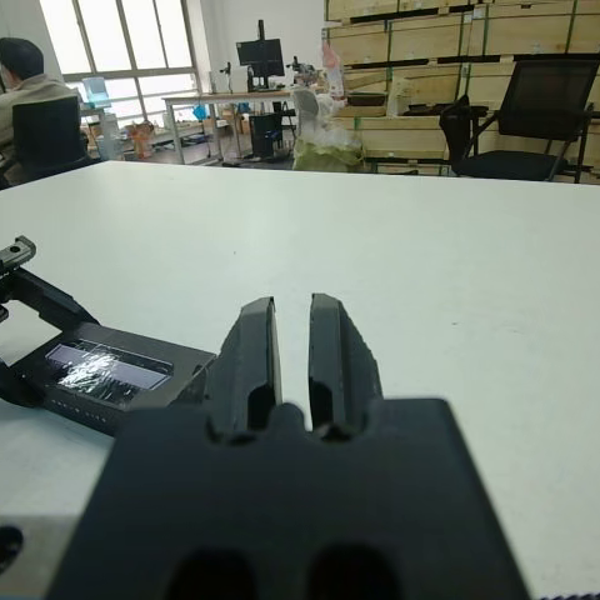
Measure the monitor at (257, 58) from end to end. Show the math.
Actual size ≈ 36.3 cm
Edges: (240, 60), (281, 57)
Size in the image = sqrt((281 - 240)^2 + (60 - 57)^2) = 41 px
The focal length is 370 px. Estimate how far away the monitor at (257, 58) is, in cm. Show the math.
Depth = focal length * actual size / size in the image = 370 * 36.3 / 41 = 327.6 cm
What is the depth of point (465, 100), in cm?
203.4
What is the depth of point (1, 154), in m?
1.783
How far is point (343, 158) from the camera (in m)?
2.338
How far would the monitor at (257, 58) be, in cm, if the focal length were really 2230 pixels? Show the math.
Depth = focal length * actual size / size in the image = 2230 * 36.3 / 41 = 1974.4 cm
